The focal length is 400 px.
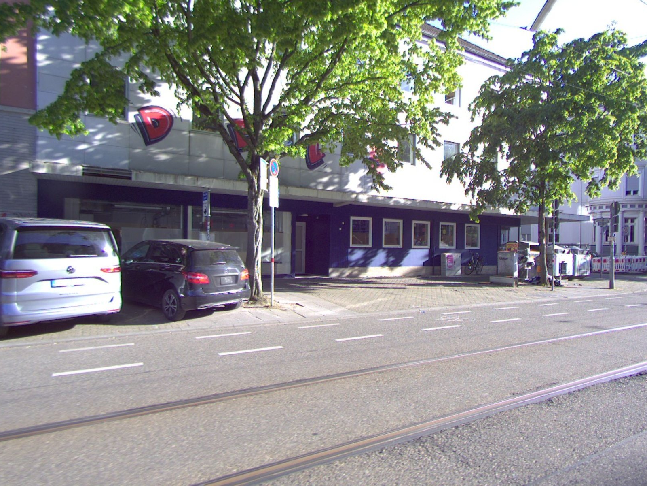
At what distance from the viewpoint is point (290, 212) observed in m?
16.1

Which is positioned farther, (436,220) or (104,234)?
(436,220)

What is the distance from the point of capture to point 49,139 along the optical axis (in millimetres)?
11887

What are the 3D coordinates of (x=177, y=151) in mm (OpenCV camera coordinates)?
(-5030, -3046, 13766)

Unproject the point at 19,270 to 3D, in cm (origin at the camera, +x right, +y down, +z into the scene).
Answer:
(-471, 41, 616)

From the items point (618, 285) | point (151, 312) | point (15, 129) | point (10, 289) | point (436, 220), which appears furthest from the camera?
point (436, 220)

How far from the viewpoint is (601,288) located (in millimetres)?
15450

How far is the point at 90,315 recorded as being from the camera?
7.60 meters

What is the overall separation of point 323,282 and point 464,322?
6587mm

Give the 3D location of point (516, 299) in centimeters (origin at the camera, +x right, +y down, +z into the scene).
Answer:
(572, 161, 1179)

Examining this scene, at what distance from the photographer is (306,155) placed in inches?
644

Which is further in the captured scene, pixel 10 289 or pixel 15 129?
pixel 15 129

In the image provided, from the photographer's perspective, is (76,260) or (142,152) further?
(142,152)

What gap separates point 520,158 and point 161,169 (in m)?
12.2

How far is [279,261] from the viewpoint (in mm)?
15906

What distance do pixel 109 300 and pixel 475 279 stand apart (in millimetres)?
13856

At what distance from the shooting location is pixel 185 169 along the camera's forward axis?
1238cm

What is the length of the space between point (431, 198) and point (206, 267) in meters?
12.3

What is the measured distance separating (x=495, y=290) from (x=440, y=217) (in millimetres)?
7343

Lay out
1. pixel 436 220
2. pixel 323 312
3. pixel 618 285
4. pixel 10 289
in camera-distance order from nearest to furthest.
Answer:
pixel 10 289, pixel 323 312, pixel 618 285, pixel 436 220

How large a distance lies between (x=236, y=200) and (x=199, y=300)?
744cm

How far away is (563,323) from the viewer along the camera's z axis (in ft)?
25.5

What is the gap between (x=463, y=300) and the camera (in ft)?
37.6
